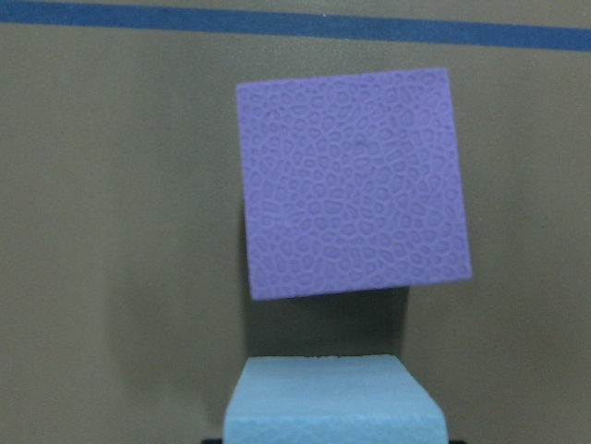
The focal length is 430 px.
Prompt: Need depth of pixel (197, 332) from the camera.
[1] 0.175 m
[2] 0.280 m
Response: [1] 0.175 m

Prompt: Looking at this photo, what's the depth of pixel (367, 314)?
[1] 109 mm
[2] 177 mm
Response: [2] 177 mm

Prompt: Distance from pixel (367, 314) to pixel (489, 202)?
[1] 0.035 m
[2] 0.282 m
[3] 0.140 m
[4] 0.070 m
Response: [4] 0.070 m

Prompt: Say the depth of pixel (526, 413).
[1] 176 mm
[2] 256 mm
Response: [1] 176 mm

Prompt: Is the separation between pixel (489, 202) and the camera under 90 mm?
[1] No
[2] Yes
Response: [1] No

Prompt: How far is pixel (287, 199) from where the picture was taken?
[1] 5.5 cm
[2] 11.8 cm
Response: [2] 11.8 cm

